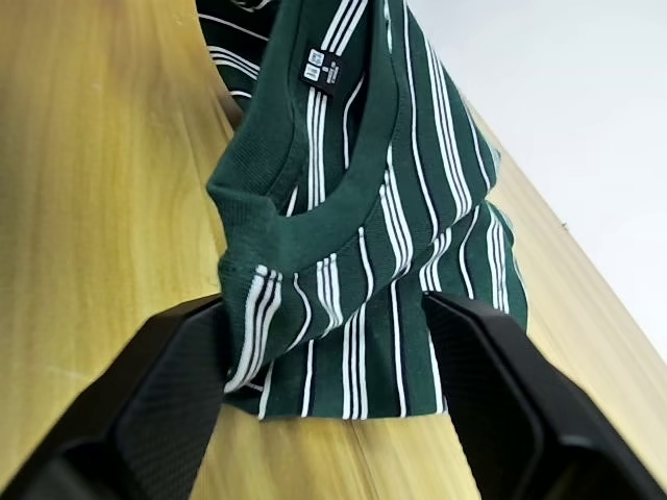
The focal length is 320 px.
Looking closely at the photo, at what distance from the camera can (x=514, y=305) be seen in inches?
9.36

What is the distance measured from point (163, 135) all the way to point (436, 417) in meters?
0.213

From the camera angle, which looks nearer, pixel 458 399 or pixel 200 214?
pixel 458 399

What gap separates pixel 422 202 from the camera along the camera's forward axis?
176mm

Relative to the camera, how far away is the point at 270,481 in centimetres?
11.5

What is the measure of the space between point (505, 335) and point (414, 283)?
0.118 meters

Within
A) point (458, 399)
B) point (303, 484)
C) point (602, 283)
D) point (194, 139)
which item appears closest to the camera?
point (458, 399)

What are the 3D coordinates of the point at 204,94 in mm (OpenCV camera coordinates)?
(-84, -115, 208)

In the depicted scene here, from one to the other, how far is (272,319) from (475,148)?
17.1cm

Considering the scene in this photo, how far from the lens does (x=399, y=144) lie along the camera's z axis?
0.172m

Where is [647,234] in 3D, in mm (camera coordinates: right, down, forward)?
(535, -58, 533)

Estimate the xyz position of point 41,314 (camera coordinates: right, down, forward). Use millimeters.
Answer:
(-98, 15, 106)

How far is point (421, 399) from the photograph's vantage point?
0.154 meters

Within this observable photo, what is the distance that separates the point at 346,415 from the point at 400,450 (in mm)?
40

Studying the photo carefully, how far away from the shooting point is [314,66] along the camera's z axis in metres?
0.154

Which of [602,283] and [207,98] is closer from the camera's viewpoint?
[207,98]

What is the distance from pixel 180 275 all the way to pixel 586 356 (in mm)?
379

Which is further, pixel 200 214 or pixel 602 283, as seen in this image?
pixel 602 283

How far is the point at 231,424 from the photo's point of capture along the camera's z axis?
115mm

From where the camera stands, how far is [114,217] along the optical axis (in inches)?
5.34

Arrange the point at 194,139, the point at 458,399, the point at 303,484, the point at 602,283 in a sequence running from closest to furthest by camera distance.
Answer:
the point at 458,399, the point at 303,484, the point at 194,139, the point at 602,283

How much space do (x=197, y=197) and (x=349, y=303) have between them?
93 mm

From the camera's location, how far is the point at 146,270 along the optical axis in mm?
129
